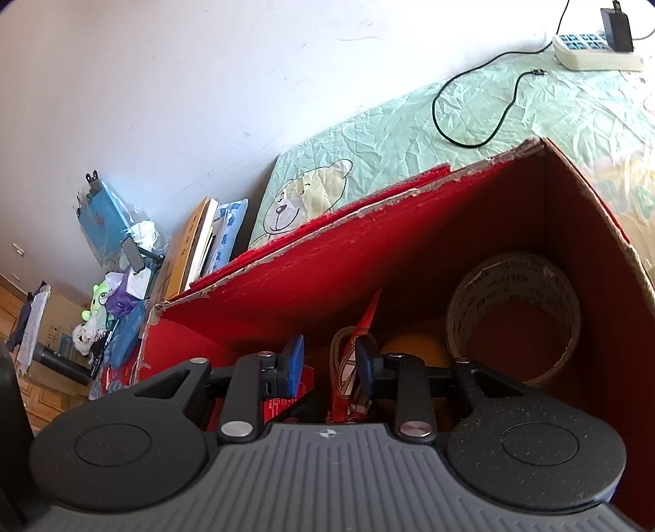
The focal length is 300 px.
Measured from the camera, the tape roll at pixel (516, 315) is 193 millimeters away.
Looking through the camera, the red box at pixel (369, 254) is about 174 millimeters away.
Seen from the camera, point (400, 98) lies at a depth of 471 millimeters.
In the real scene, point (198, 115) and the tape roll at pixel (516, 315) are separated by 619 millimeters, point to point.
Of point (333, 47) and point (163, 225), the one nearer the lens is point (333, 47).
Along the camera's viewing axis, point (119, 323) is 685 millimeters out.
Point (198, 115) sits 521 millimeters from the camera.
